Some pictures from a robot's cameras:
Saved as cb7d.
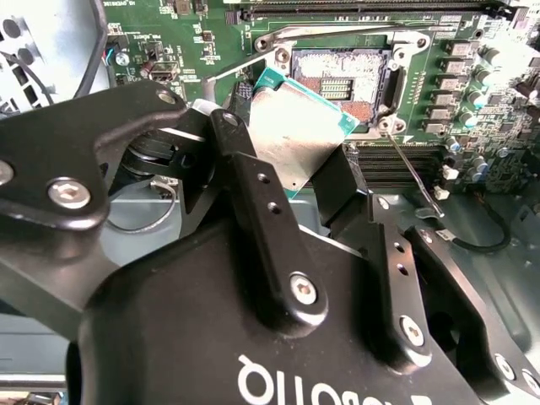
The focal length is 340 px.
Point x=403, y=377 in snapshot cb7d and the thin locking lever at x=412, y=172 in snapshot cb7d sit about 20.2 cm from each other.
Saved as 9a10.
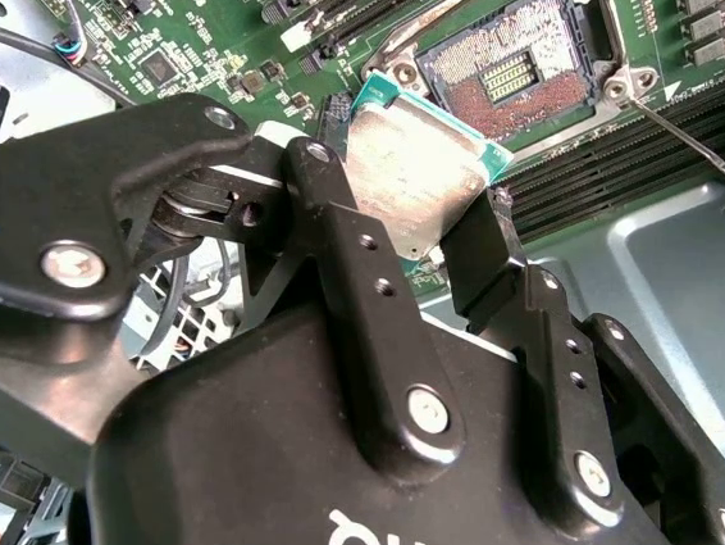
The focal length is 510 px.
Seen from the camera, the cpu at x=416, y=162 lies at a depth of 14.6 cm.
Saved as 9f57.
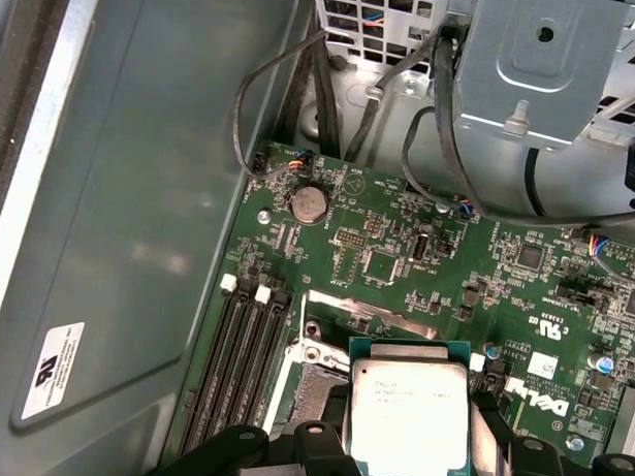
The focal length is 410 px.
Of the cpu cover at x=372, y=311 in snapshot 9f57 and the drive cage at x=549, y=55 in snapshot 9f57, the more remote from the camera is the cpu cover.
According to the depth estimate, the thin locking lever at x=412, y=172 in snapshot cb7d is 24.8 cm from the camera.
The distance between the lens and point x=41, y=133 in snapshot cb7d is 7.1 cm.
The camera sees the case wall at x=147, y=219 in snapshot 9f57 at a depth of 15.7 cm.
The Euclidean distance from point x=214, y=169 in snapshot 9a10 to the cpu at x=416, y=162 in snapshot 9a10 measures 6.3 cm.
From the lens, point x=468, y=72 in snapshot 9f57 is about 14.5 cm away.
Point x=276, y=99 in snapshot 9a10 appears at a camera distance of 21.1 cm.
